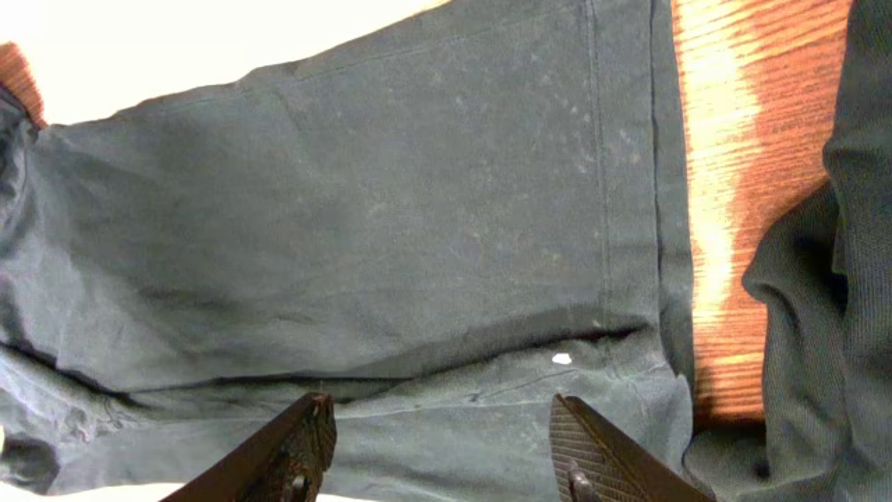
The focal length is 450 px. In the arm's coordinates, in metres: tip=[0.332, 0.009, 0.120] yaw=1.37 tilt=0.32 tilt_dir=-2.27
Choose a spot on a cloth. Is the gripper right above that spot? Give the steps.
Cloth: pixel (367, 225)
Spot straight below the gripper: (521, 251)
Offset right in the picture ≈ -0.081 m
Offset up in the picture ≈ 0.007 m
Picture right, in the arm's axes = (cos(yaw), sin(yaw)) = (cos(1.37), sin(1.37)) = (0.199, 0.980)
Picture up, in the arm's axes = (-sin(yaw), cos(yaw)) = (-0.980, 0.199)
Move = offset right × picture right + offset up × picture up = -0.081 × (0.199, 0.980) + 0.007 × (-0.980, 0.199) = (-0.023, -0.078) m
New position = tip + move = (0.332, 0.009) + (-0.023, -0.078) = (0.309, -0.069) m
Distance to move = √((-0.023)² + (-0.078)²) = 0.081 m
Lined up (within 0.02 m)? 0.081 ≥ 0.02, so no
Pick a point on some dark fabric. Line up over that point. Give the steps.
Dark fabric: pixel (818, 274)
Spot straight below the gripper: (521, 251)
Offset right in the picture ≈ 0.112 m
Offset up in the picture ≈ 0.005 m (measured parallel to the ground, though from here the point appears below the landing spot)
Picture right, in the arm's axes = (cos(yaw), sin(yaw)) = (cos(1.37), sin(1.37)) = (0.199, 0.980)
Picture up, in the arm's axes = (-sin(yaw), cos(yaw)) = (-0.980, 0.199)
Move = offset right × picture right + offset up × picture up = 0.112 × (0.199, 0.980) + 0.005 × (-0.980, 0.199) = (0.017, 0.111) m
New position = tip + move = (0.332, 0.009) + (0.017, 0.111) = (0.349, 0.120) m
Distance to move = √(0.017² + 0.111²) = 0.112 m
Lined up before moving (within 0.02 m)? 0.112 ≥ 0.02, so no
